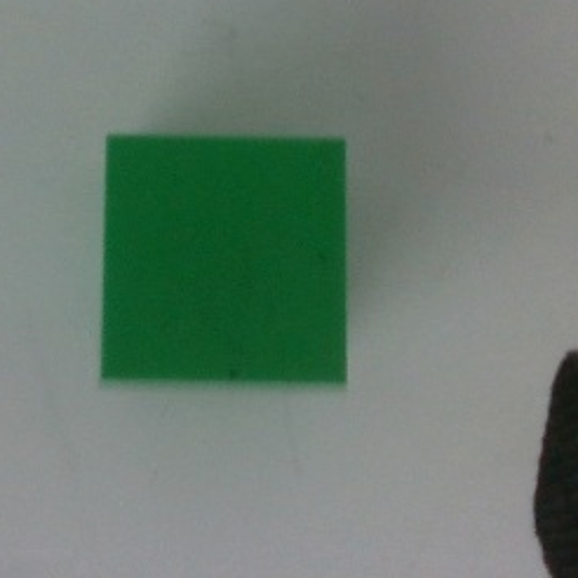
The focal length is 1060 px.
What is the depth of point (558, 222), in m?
0.264
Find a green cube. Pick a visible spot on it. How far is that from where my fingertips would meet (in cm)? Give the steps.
Where the fingertips would meet: pixel (217, 436), depth: about 11.9 cm
Green cube: pixel (224, 259), depth: about 21.5 cm
Forward = object depth - fingertip depth = 21.5 - 11.9 = 9.6 cm
Right of the fingertips: about 0.7 cm
Down from the fingertips: about -1.0 cm
Straight-line distance = sqrt(forward^2 + right^2 + down^2) = sqrt(9.6^2 + 0.7^2 + (-1.0)^2) = 9.7 cm
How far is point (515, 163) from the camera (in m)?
0.265
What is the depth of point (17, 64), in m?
0.264
